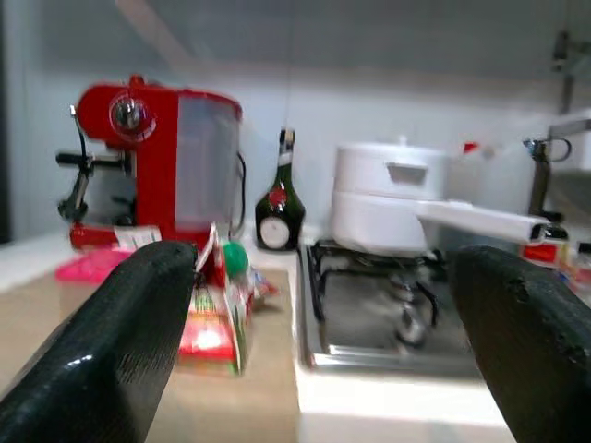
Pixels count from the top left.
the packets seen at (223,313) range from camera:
30 cm
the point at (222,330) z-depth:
29 cm
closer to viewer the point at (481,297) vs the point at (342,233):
the point at (481,297)
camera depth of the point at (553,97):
83 cm
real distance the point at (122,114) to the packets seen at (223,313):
42 cm
